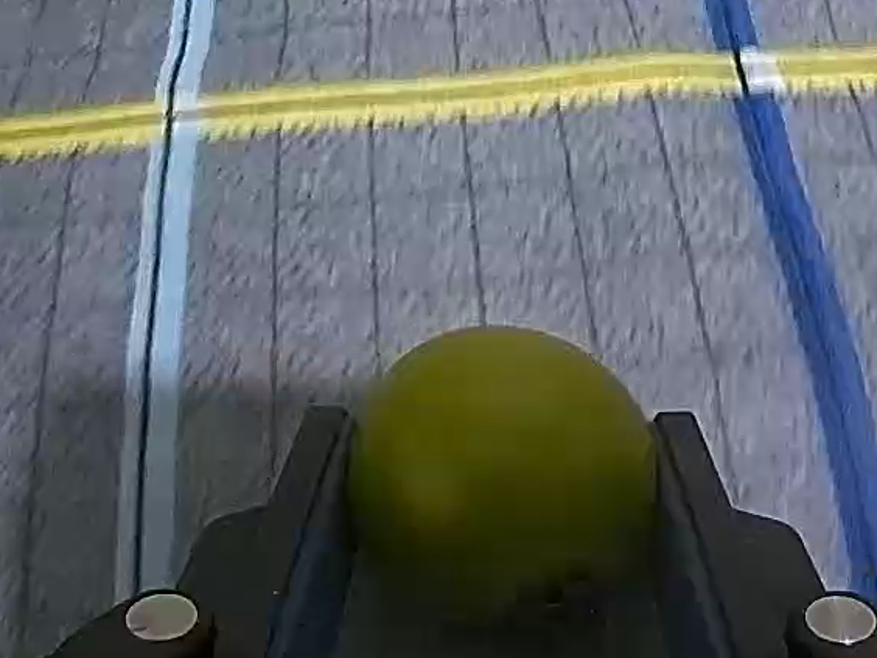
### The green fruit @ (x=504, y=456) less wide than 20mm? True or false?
false

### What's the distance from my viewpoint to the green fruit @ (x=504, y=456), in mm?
About 98mm from the camera.

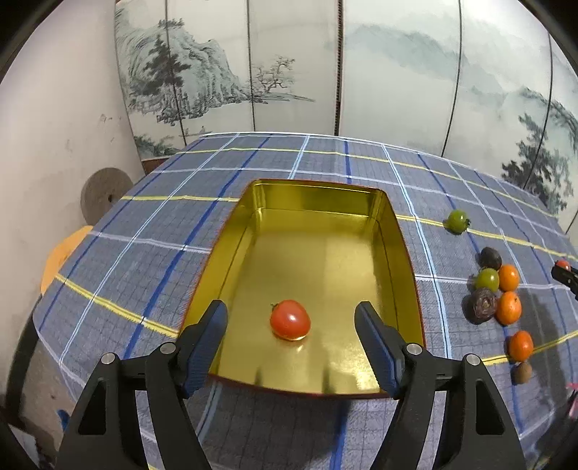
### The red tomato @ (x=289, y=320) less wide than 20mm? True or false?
false

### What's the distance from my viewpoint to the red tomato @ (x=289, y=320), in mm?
About 166mm from the camera.

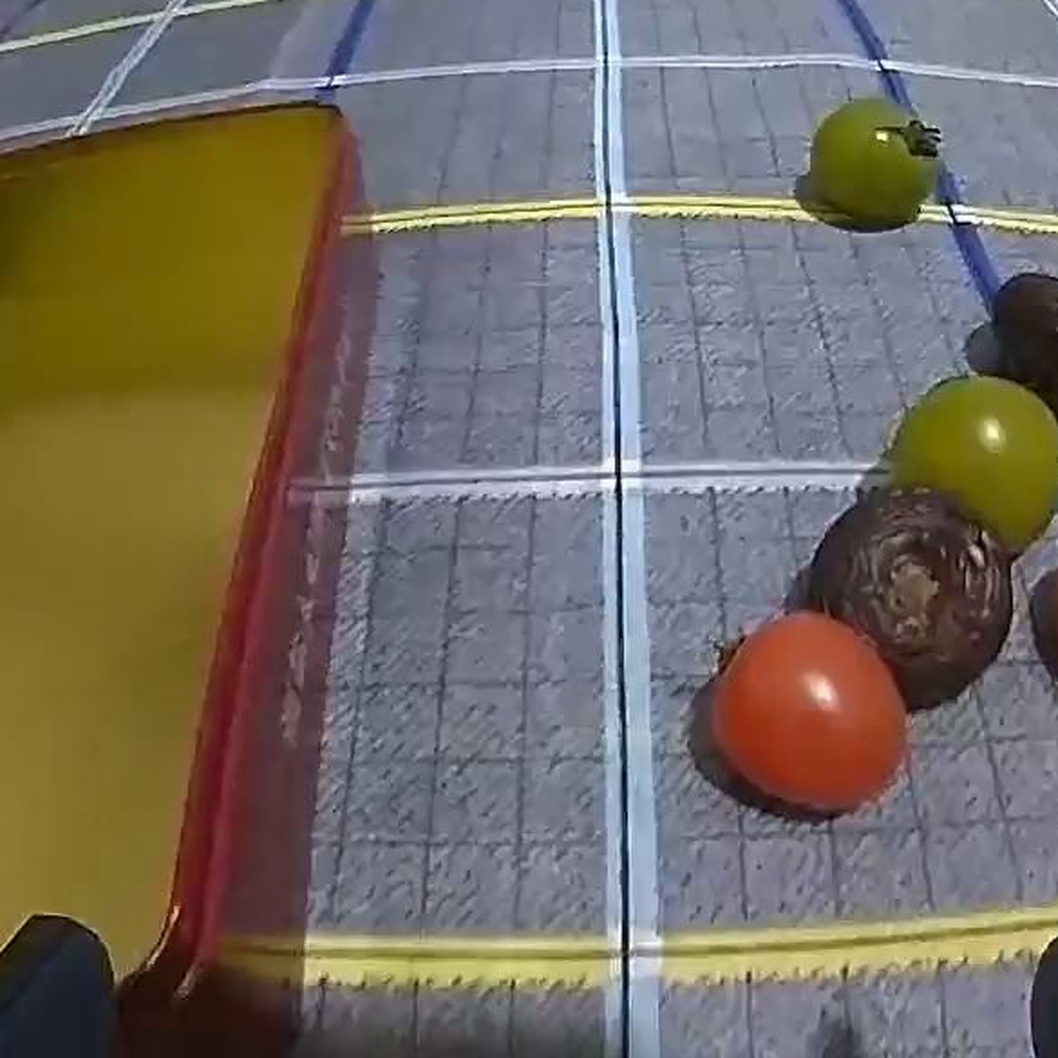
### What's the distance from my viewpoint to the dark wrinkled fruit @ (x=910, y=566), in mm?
About 196mm from the camera.

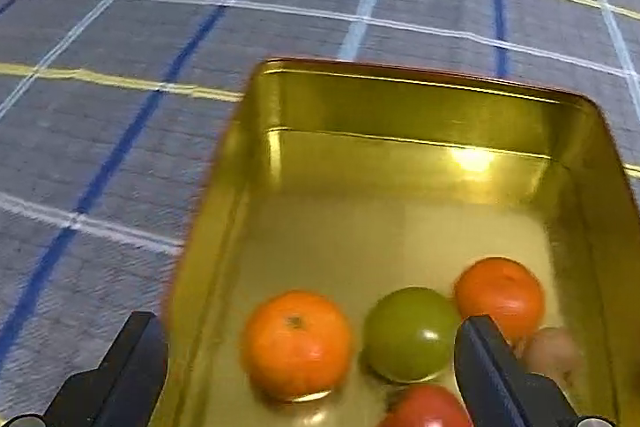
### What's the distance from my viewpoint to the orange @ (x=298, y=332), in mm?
About 182mm from the camera.

